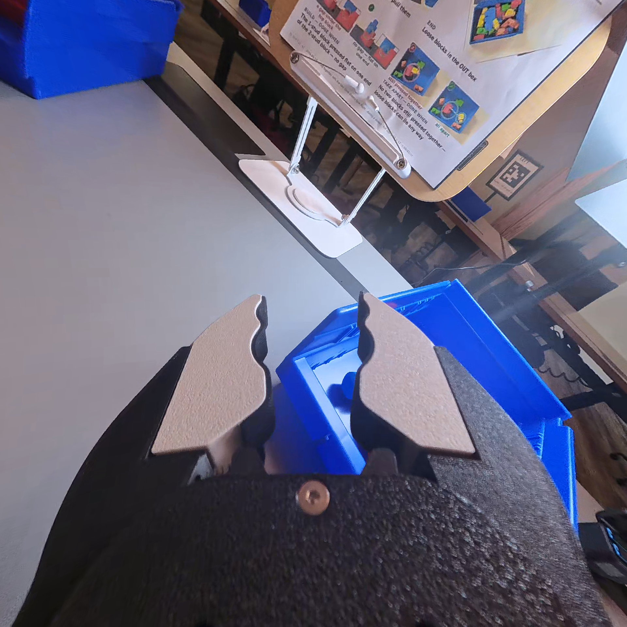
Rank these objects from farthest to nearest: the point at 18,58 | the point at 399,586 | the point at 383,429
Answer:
the point at 18,58
the point at 383,429
the point at 399,586

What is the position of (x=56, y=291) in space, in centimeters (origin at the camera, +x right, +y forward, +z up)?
(-18.2, 18.7, 1.6)

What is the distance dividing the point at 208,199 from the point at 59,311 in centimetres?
21.7

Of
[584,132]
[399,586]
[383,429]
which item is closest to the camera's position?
[399,586]

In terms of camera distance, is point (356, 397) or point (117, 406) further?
point (117, 406)

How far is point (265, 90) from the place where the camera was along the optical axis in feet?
6.323

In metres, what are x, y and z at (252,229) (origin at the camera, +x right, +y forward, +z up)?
(-0.082, 0.351, 0.112)

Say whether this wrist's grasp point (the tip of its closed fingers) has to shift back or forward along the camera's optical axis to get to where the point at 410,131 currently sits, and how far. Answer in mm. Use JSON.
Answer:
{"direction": "forward", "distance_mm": 182}

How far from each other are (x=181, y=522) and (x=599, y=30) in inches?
19.40

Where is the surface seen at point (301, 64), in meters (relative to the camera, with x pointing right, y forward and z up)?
(-0.015, 0.328, 0.311)

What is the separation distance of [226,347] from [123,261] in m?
0.198

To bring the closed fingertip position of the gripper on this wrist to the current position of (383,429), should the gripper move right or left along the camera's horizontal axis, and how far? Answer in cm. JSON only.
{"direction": "right", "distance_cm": 1.8}

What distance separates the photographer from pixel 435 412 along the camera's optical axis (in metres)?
0.070

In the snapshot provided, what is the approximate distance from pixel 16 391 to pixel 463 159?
1.481 feet

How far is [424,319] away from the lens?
407mm

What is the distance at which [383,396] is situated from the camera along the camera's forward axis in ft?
0.243

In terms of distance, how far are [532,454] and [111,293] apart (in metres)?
0.260

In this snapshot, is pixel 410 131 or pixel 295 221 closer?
pixel 410 131

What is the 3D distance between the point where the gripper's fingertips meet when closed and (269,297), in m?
0.163

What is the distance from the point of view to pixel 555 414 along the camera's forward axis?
1.056 ft

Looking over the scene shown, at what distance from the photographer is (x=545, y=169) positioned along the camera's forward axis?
2.052 meters

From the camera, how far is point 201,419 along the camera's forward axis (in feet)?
0.223

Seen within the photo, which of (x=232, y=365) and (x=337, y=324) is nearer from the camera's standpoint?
(x=232, y=365)

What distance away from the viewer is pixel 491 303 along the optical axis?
1884 mm

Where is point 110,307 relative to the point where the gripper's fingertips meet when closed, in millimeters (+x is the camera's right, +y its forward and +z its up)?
(-155, 56, -4)

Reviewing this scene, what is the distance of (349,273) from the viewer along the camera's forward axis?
0.428 m

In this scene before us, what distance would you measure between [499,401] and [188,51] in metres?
3.948
